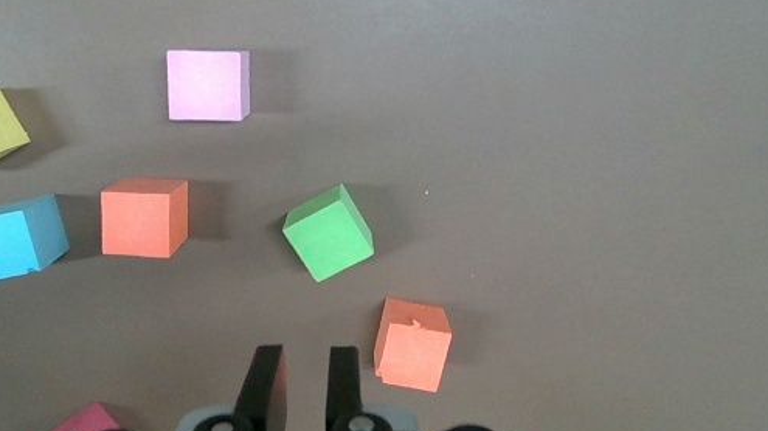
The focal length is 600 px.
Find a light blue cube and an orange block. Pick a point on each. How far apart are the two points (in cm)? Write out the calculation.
Light blue cube: at (13, 239), depth ≈ 53.6 cm
Orange block: at (145, 210), depth ≈ 53.2 cm
Difference in the image plane ≈ 12.4 cm
Depth difference = 53.6 - 53.2 = 0.4 cm
Straight-line distance = √(difference in the image plane² + depth difference²) = √(12.4² + 0.4²) = 12.4 cm
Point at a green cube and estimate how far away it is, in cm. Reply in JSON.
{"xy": [328, 231], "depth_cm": 53.6}
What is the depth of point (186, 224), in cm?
59.4
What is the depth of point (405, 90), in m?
0.570
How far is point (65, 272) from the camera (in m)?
0.607
